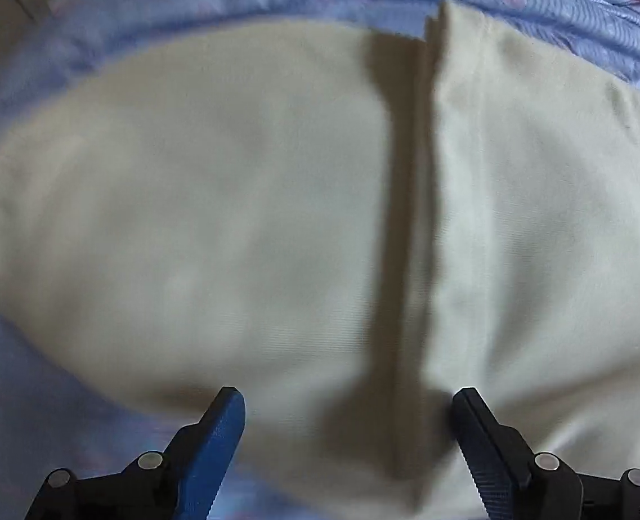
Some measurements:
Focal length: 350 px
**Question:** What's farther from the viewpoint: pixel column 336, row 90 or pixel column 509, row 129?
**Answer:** pixel column 336, row 90

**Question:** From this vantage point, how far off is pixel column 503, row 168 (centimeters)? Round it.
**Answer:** 14 cm

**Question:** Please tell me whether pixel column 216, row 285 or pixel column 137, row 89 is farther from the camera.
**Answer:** pixel column 137, row 89

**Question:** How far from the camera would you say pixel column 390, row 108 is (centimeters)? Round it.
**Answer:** 17 cm

